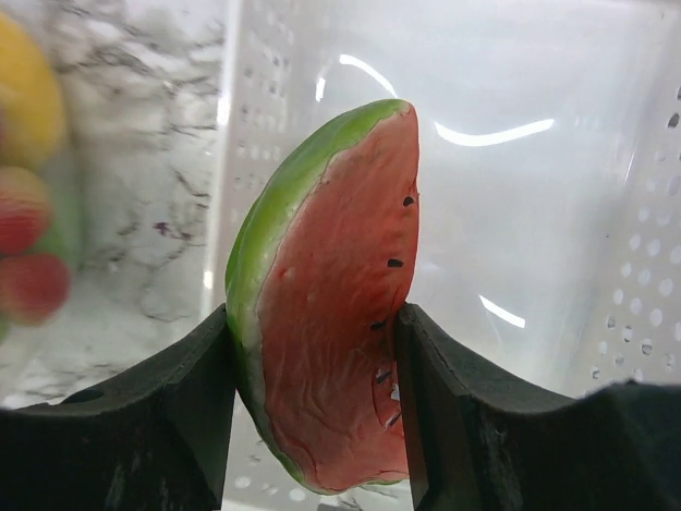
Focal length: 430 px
Can you tell me which is farther away, the slice at pixel [328, 311] or the spot at [10, 170]? Tell me briefly.
It would be the spot at [10, 170].
which is deeper the spot at [214, 475] or the spot at [536, 405]
Tell me briefly.
The spot at [214, 475] lies farther out.
How long would a straight line from the slice at pixel [328, 311] to the spot at [605, 353] be (cm)? Tell me briefly.
Somewhere around 20.1 centimetres.
Estimate the camera's range to the spot at [345, 24]. (Unit: cm) Tell me briefly.
23.5 centimetres from the camera.
Need depth of the spot at [605, 353] from the camera. (Unit: cm) Tell me briefly.
Around 23.9 centimetres.
Estimate depth: the spot at [583, 231]. (Unit: cm) Tell me briefly.
About 24.0 centimetres.
Tell me the distance between the camera and the spot at [628, 105]. (Unit: cm) Tell me briefly.
Its depth is about 22.4 centimetres.
